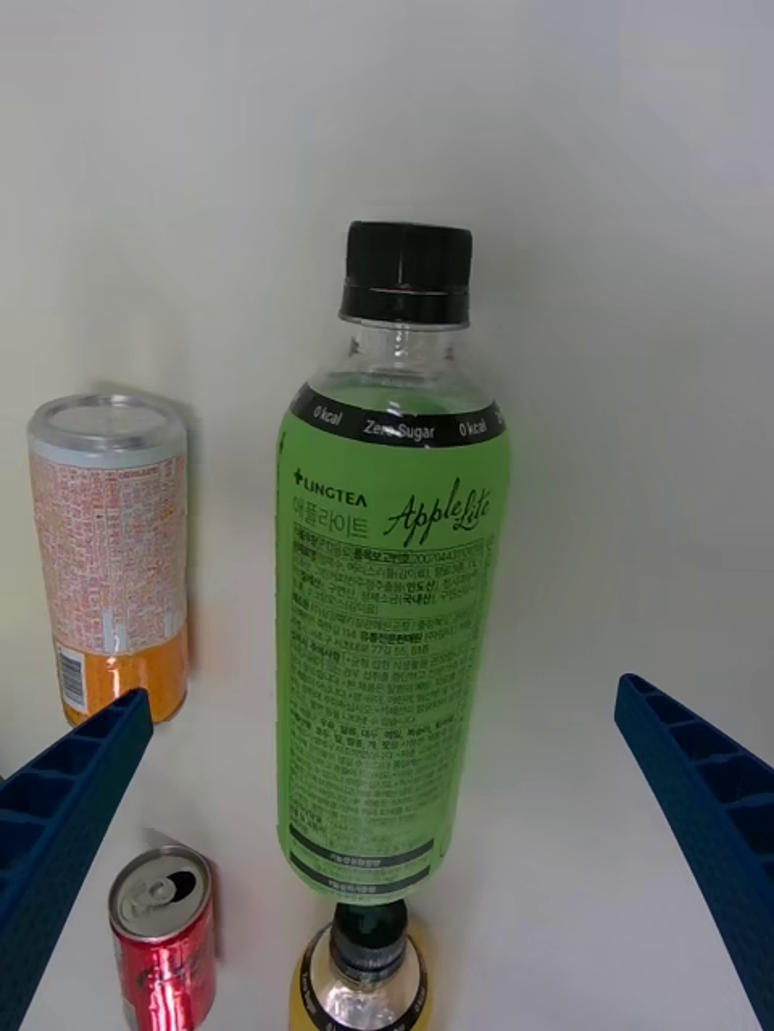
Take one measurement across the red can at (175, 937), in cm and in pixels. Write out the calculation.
True size ≈ 5.6 cm
Edges: (113, 937), (215, 937)
Size in pixels = 215 - 113 = 102 px
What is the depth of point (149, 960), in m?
0.320
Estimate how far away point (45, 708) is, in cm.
37.2
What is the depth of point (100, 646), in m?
0.237
